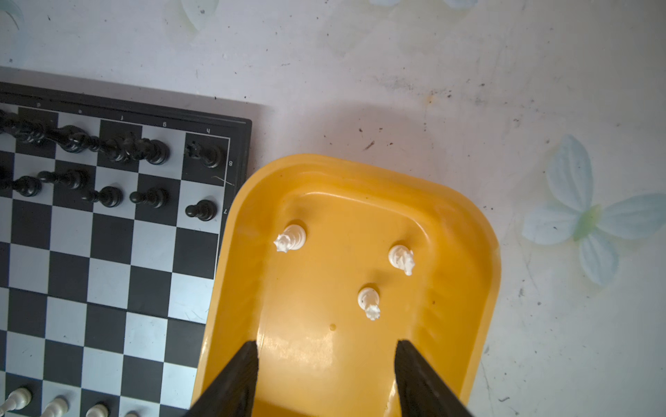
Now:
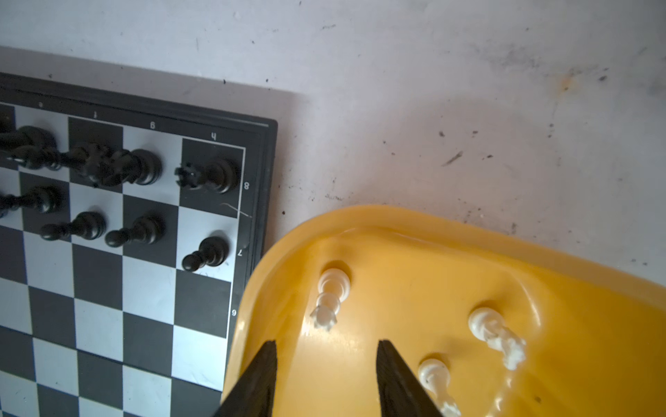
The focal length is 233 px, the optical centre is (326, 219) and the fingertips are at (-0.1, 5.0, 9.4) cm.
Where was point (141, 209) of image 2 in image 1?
[152, 183]
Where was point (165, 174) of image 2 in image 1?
[172, 157]
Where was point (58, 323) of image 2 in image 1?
[72, 281]
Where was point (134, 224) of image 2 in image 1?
[147, 191]
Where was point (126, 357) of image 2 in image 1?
[130, 304]
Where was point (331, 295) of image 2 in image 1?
[290, 233]
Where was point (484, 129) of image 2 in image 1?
[386, 126]
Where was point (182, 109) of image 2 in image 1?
[186, 113]
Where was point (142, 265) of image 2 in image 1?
[149, 226]
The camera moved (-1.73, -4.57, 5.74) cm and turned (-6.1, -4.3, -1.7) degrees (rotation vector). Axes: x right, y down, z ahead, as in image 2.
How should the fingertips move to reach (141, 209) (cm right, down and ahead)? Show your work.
Same point in image 1: (152, 183)
Lens distortion: small
Without the rotation = (152, 183) rotated by (6.1, 4.3, 1.7) degrees = (176, 155)
Parallax in y = 155 - 209 = -54 px
Pixels from centre = 155 - 219 = -64 px
Depth = (focal length × move down - pixels from centre × move ahead) / parallax = (233 × (-4.57) - (-64) × 5.74) / (-54) = (-1064.81 - (-367.36)) / (-54) = -697.45 / (-54) = 12.9 cm
Right of the camera = (x - centre x) × depth / focal length = (141 - 326) × 12.9 / 233 = -10.2 cm
Down from the camera = (y - centre y) × depth / focal length = (209 - 219) × 12.9 / 233 = -0.6 cm
From the fingertips = (right, down, depth) - fingertips = (-10.2, -0.6, 12.9) - (-0.1, 5.0, 9.4) = (-10.1, -5.6, 3.5) cm
Between the fingers? no
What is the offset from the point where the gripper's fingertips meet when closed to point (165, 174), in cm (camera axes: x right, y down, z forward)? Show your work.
Same point in image 1: (172, 157)
Lens distortion: small
Without the rotation = (172, 157) rotated by (6.1, 4.3, 1.7) degrees = (193, 129)
Parallax in y = 129 - 174 = -45 px
Pixels from centre = 129 - 219 = -90 px
Depth = (focal length × move down - pixels from centre × move ahead) / parallax = (233 × (-4.57) - (-90) × 5.74) / (-45) = (-1064.81 - (-516.6)) / (-45) = -548.21 / (-45) = 12.2 cm
Right of the camera = (x - centre x) × depth / focal length = (165 - 326) × 12.2 / 233 = -8.4 cm
Down from the camera = (y - centre y) × depth / focal length = (174 - 219) × 12.2 / 233 = -2.4 cm
From the fingertips = (right, down, depth) - fingertips = (-8.4, -2.4, 12.2) - (-0.1, 5.0, 9.4) = (-8.3, -7.4, 2.8) cm
Between the fingers? no
